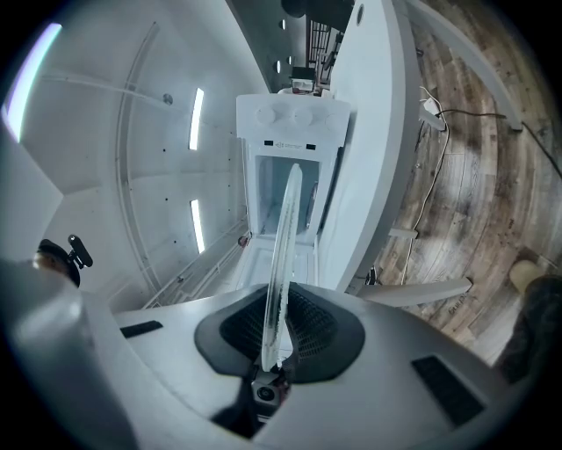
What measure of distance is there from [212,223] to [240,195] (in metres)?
1.730

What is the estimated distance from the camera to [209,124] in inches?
106.23

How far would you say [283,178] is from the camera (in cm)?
59.5

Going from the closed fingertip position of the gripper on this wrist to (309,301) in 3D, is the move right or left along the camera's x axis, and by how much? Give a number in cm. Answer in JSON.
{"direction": "right", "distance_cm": 2.4}

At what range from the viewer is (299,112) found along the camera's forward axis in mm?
213

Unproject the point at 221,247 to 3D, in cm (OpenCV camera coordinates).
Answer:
(-192.8, 79.8, 393.7)

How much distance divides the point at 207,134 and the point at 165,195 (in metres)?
1.945

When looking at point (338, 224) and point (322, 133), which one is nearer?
point (322, 133)

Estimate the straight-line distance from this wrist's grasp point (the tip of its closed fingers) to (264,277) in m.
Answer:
0.305

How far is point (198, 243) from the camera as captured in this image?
9.192ft

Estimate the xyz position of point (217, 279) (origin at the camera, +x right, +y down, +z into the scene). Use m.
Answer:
(-1.772, 1.542, 3.225)

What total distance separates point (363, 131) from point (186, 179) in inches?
139.38

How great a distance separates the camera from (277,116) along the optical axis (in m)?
0.225

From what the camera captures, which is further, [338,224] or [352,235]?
[338,224]

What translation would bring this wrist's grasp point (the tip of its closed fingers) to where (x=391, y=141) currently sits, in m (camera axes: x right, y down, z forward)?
(0.138, -0.151, 0.013)

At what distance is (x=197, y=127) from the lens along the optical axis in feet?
6.921

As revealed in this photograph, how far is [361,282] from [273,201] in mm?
523

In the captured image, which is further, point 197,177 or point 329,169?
point 197,177

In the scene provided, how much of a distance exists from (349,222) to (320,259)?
0.206 metres

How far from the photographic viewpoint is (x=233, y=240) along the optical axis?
430.0cm

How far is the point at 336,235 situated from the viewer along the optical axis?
294 mm

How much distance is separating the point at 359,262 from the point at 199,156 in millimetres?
3882

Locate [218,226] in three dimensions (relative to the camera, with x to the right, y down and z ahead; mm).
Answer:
(-2108, 136, 4083)

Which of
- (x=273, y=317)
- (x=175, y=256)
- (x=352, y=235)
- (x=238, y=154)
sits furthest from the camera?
(x=238, y=154)

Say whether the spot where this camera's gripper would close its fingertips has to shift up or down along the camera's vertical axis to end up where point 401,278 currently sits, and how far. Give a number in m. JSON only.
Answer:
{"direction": "down", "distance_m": 0.384}

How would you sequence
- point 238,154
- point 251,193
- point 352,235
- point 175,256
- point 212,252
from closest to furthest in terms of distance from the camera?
point 352,235, point 251,193, point 175,256, point 212,252, point 238,154

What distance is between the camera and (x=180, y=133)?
208.9 cm
